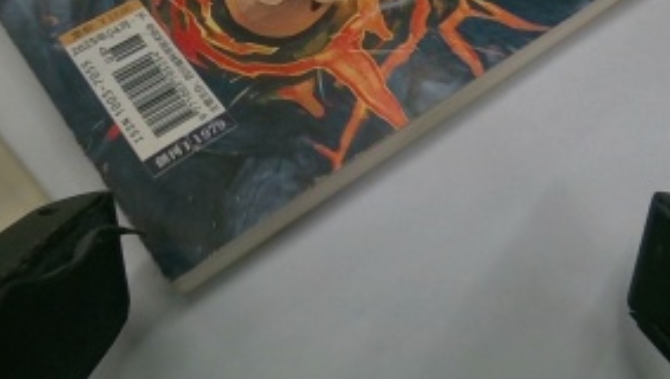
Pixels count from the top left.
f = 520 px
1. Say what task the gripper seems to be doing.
It seems to be reaching towards a magazine or book, perhaps to pick it up.
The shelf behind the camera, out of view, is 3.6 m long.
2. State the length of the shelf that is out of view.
The shelf is 3.6 m long.
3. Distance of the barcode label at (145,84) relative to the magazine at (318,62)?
~0.040 m
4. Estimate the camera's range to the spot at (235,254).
~0.104 m
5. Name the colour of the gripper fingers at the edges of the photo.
The gripper fingers are black.
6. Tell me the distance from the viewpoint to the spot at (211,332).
~0.098 m
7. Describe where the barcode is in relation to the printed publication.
The barcode is on the cover of the publication, near one of its edges.
